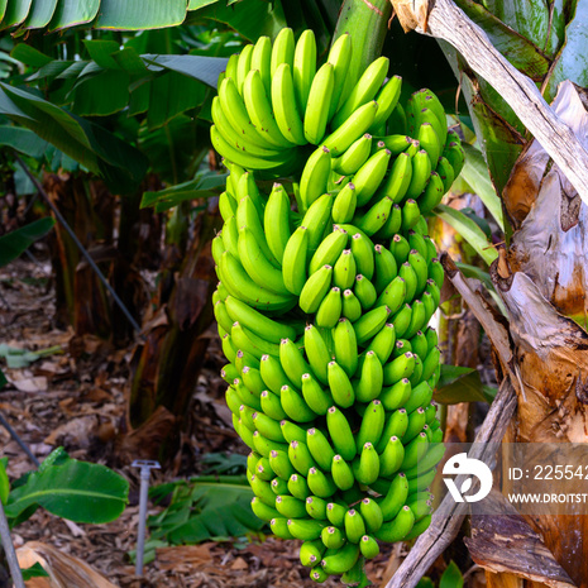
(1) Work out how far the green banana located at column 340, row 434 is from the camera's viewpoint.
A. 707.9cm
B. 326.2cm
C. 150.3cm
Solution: C
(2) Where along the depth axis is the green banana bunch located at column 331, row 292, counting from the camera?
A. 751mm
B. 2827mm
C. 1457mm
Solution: C
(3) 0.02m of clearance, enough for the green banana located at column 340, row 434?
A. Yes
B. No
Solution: B
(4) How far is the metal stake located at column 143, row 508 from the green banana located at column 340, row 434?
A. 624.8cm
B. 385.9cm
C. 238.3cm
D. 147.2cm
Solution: D
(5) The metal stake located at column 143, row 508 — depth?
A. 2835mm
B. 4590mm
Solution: A
